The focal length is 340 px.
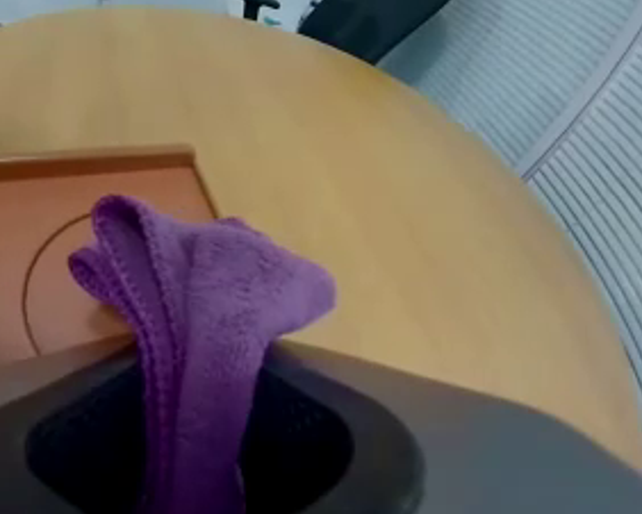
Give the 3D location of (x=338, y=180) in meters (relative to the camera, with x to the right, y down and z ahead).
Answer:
(0.020, -0.081, 0.374)

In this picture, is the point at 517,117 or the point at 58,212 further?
the point at 517,117

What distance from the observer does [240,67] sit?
0.421 metres

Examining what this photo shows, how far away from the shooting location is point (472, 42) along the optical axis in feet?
3.032

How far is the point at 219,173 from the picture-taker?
290 mm

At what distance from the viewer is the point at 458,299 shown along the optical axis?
1.195 feet

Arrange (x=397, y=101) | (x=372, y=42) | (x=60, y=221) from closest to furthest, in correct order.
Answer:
(x=60, y=221)
(x=397, y=101)
(x=372, y=42)

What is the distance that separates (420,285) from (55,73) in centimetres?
42.4

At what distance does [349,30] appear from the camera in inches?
41.52

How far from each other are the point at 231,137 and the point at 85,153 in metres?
0.207

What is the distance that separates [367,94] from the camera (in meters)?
0.567

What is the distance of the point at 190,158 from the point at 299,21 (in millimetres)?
1868

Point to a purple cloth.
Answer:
[199, 326]

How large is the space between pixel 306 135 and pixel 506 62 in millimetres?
790

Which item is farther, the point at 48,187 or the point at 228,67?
the point at 228,67

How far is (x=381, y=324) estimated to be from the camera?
0.967 feet

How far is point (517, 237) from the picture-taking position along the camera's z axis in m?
0.527

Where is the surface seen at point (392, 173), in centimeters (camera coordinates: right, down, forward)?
(9.2, -10.1, 43.8)
